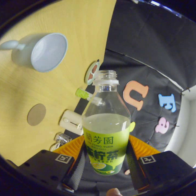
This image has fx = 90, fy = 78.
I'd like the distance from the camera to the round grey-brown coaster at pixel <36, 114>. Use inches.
11.9 inches
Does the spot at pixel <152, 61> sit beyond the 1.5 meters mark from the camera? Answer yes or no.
no
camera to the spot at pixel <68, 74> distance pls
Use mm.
437 millimeters
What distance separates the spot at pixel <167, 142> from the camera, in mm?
811 millimeters
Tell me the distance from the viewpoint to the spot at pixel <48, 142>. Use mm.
508 millimeters
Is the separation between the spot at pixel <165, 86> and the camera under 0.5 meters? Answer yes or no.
no
